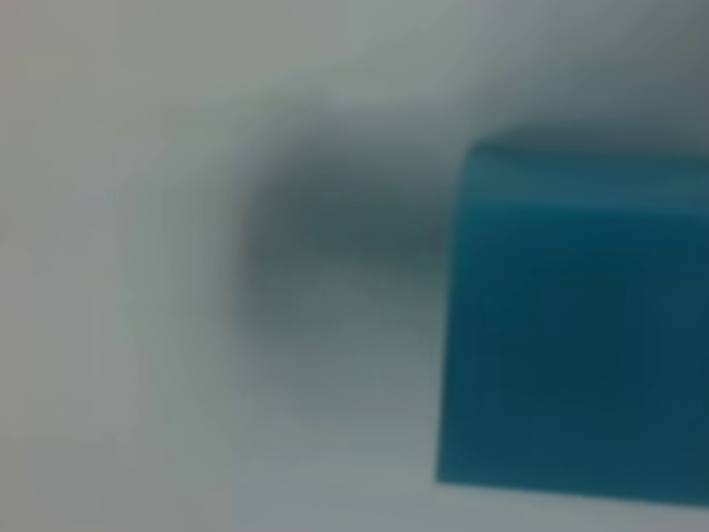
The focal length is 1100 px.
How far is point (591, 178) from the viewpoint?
18.4 centimetres

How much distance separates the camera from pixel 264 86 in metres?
0.21

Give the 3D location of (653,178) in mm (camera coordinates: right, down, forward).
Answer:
(50, -15, 186)

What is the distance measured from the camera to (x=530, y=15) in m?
0.20

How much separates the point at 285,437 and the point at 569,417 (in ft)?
0.24

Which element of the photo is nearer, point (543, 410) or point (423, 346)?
point (543, 410)

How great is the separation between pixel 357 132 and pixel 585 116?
0.04 meters

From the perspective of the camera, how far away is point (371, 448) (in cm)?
22.0

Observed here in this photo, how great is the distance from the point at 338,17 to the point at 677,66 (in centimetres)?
6.2

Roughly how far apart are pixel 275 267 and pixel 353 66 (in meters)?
0.04

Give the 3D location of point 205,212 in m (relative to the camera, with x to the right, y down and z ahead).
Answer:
(-0.029, -0.010, 0.217)

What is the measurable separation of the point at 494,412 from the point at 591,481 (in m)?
0.02

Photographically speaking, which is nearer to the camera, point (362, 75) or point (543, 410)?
point (543, 410)

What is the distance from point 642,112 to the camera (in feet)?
0.65

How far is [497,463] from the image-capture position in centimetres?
16.8

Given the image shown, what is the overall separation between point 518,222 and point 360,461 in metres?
0.08

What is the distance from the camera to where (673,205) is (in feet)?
0.54

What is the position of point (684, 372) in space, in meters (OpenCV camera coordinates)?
(0.048, 0.015, 0.162)

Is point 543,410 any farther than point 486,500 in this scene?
No

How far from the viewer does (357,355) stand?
217 millimetres

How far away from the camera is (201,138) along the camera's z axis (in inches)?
8.43
